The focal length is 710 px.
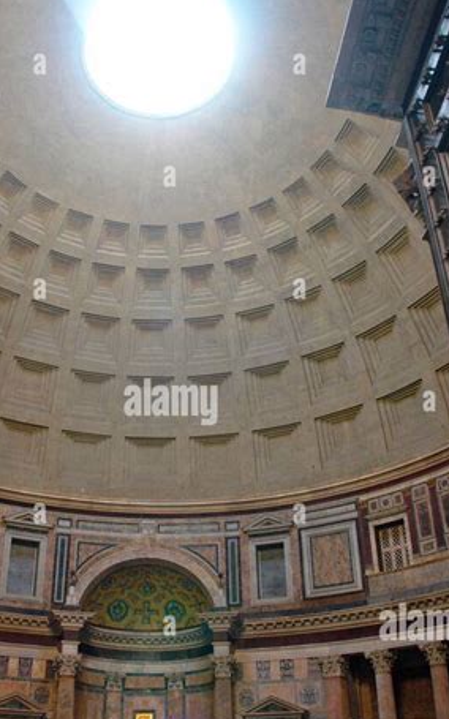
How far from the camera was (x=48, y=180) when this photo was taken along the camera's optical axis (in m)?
27.7

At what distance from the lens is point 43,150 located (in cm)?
2720

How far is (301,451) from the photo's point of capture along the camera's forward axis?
29.0 m

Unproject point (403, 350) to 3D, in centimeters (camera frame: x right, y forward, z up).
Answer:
(671, 2753, 29)

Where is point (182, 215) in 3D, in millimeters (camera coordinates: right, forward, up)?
(-1741, 29662, 5766)

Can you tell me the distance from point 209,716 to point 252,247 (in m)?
18.5

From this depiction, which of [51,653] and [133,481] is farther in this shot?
[133,481]

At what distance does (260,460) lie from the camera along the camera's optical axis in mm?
29420

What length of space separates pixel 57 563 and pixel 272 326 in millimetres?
13039

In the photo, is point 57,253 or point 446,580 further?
point 57,253

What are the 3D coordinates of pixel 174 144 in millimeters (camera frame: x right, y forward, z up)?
(-1981, 28643, 8252)

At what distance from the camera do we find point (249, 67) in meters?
26.9

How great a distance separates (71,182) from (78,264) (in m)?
3.18

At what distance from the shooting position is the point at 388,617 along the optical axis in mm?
23937

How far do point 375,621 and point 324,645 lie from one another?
80.3 inches

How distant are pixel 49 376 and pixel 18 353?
1644 mm

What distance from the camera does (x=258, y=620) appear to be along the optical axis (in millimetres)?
25772

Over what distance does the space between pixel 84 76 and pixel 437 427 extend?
1792 centimetres

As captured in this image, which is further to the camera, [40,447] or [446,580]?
[40,447]

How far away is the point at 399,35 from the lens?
11.2m

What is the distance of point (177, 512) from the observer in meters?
28.4
